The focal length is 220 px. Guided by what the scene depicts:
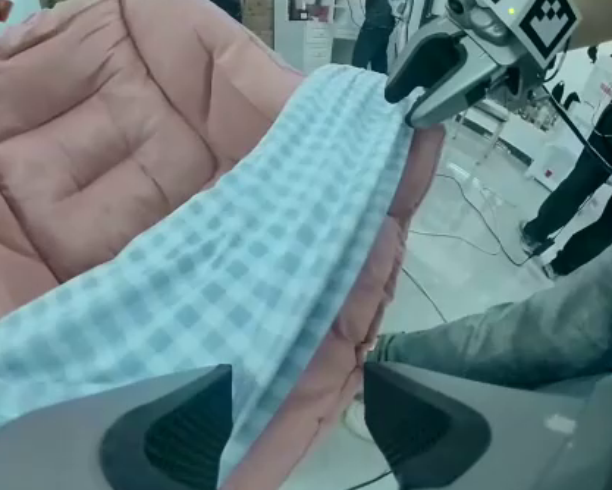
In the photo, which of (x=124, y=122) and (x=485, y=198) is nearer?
(x=124, y=122)

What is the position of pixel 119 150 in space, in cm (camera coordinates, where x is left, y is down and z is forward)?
(33.2, -17.6, 31.0)

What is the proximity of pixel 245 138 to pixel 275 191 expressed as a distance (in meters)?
0.224

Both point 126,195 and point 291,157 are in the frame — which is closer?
point 291,157

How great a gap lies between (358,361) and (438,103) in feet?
0.976

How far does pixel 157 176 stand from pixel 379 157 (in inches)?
14.50

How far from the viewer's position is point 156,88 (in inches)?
12.83

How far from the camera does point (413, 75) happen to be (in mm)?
191

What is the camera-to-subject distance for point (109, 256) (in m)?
0.281

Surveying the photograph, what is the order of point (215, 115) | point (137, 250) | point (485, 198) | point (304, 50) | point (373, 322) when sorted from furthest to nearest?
point (304, 50) > point (485, 198) > point (215, 115) > point (373, 322) > point (137, 250)

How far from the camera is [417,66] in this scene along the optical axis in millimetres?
184

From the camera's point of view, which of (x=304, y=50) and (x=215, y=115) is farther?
(x=304, y=50)

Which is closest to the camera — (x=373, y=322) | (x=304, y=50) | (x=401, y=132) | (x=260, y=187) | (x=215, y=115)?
(x=260, y=187)

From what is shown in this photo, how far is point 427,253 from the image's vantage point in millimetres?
893

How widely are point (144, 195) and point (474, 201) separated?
1572 mm

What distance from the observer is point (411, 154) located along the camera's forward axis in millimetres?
276

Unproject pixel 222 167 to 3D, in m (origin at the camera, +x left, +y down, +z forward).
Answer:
(0.163, -0.154, 0.410)

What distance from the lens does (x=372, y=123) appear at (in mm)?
233

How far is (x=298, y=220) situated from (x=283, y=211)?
0.59 inches

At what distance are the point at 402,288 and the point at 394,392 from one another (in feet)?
2.597

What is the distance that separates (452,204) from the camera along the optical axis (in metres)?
1.128

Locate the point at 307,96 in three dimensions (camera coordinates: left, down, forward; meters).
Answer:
(-0.003, -0.188, 0.251)

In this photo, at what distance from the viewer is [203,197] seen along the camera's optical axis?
0.173 metres
